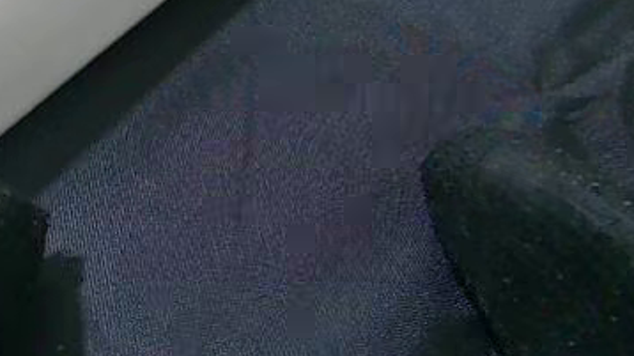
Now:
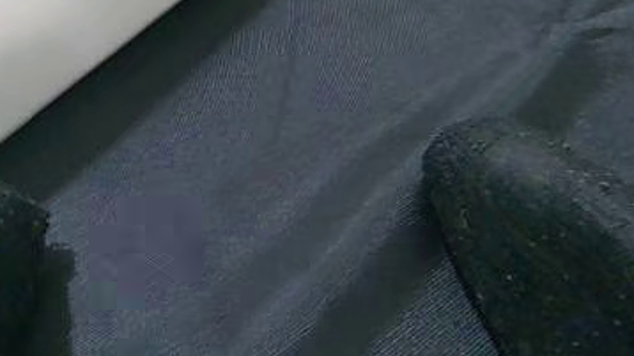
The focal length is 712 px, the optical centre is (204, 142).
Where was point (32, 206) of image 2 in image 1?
on the gripper
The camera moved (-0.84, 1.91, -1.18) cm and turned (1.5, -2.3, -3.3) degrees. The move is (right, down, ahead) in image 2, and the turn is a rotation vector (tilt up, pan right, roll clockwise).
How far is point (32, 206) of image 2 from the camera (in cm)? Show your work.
Match in image 1: it moves with the camera, so can't triangulate
Estimated depth ≈ 9.1 cm
